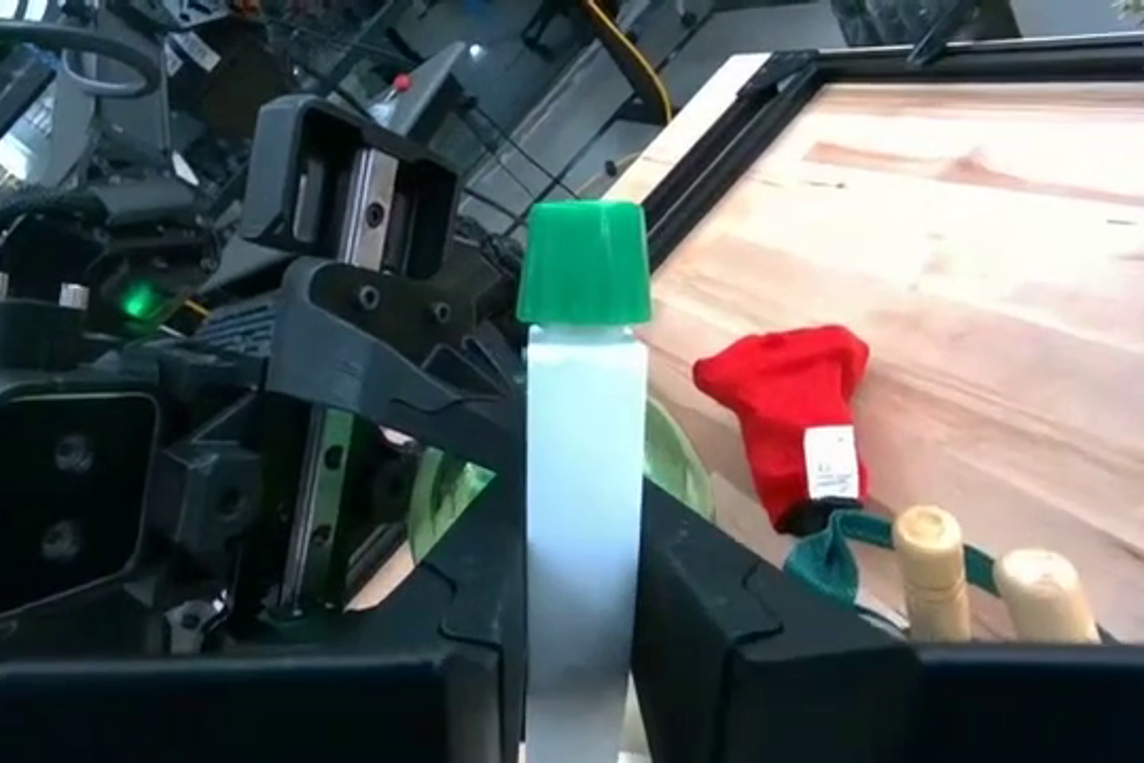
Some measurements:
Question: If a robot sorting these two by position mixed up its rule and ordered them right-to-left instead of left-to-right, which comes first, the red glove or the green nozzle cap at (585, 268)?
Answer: The red glove.

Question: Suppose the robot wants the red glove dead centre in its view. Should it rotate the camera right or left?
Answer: Right.

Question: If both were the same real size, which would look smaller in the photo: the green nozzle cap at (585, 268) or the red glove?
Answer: The red glove.

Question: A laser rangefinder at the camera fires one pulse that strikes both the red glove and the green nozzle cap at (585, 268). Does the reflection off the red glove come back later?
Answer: Yes.

